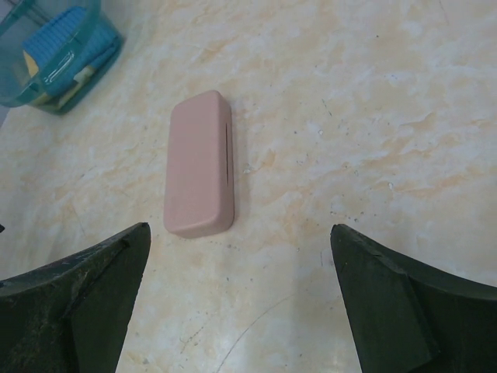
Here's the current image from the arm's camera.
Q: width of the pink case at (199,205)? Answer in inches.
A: My estimate is 2.9 inches.
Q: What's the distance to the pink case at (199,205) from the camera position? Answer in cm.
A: The pink case at (199,205) sits about 29.2 centimeters away.
